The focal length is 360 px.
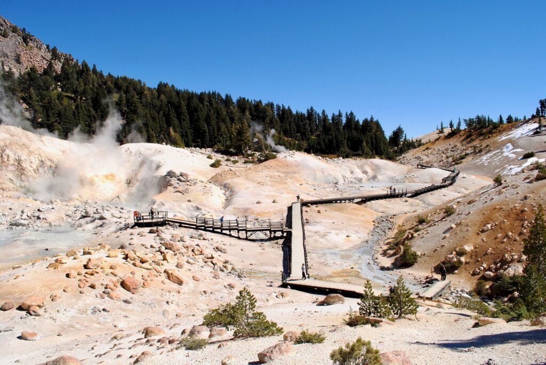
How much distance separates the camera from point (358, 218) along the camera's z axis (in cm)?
4206

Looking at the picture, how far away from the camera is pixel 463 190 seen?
58531mm

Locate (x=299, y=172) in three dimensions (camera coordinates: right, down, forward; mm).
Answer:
(4814, -1811, 63531)

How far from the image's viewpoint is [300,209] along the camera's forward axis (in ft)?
140

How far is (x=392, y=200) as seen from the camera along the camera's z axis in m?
52.2

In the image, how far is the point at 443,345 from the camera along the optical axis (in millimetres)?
8703

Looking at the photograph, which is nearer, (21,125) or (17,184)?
(17,184)

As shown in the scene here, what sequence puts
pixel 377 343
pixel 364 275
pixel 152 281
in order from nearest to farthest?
1. pixel 377 343
2. pixel 152 281
3. pixel 364 275

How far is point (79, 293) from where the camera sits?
50.0 ft

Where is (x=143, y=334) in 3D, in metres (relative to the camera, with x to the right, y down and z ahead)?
(-4.43, 5.20, 12.12)

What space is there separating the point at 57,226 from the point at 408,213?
130 ft

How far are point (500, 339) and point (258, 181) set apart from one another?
46.6 meters

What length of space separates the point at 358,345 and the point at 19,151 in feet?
175

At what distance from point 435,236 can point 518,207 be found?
20.7 feet

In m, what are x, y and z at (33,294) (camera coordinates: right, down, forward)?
(-9.75, 4.58, 14.46)

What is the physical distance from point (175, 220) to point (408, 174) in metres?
58.5

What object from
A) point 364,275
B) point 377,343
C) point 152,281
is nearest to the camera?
point 377,343

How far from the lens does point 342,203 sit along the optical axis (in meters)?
47.6

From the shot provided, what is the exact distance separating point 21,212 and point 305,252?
2758cm

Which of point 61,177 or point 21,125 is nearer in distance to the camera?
point 61,177

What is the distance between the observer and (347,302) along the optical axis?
16328 millimetres

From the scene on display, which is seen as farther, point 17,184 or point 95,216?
point 17,184

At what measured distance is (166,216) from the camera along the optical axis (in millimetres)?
32656
